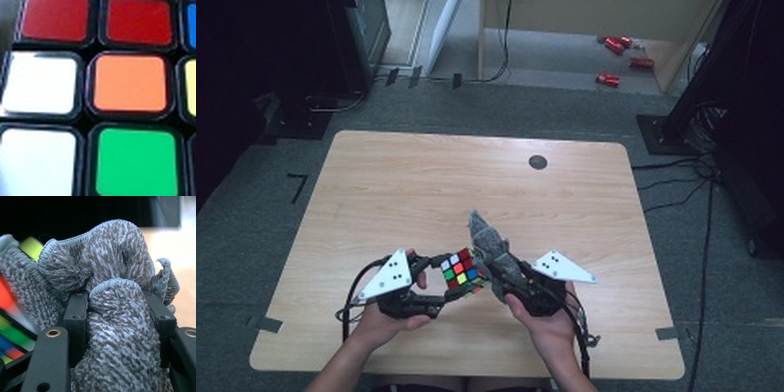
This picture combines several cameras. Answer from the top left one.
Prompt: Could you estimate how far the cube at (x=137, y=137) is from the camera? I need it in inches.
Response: 3.5 inches.

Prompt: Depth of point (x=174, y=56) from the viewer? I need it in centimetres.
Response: 10.1 centimetres.

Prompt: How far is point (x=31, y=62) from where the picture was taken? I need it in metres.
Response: 0.098 metres.

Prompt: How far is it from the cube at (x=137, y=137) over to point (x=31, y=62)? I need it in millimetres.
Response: 29 millimetres.

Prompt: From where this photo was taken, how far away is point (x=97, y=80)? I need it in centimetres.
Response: 9.5 centimetres.

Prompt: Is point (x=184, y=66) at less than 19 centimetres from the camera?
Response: Yes.

